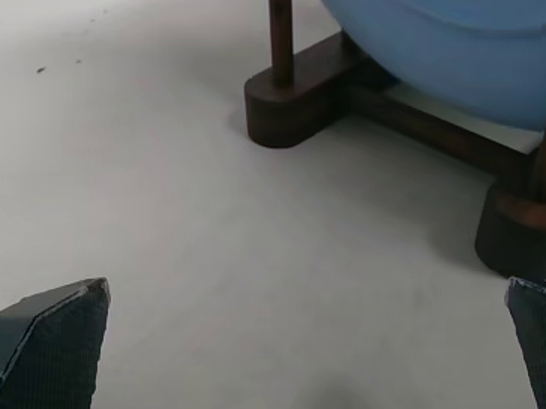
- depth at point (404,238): 17 centimetres
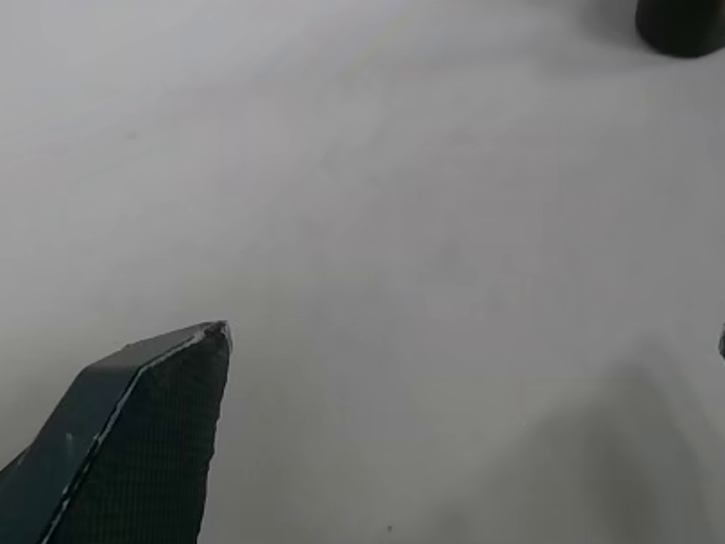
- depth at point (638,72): 16 centimetres
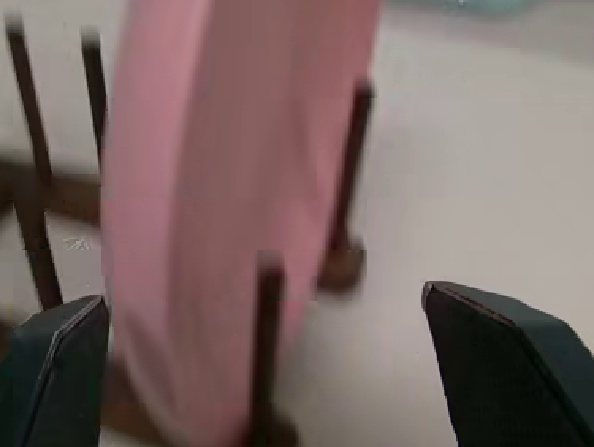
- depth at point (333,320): 26 centimetres
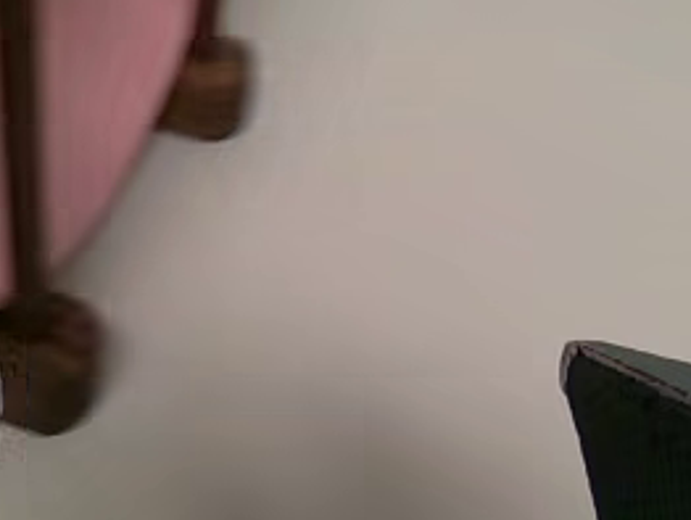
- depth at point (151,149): 27 centimetres
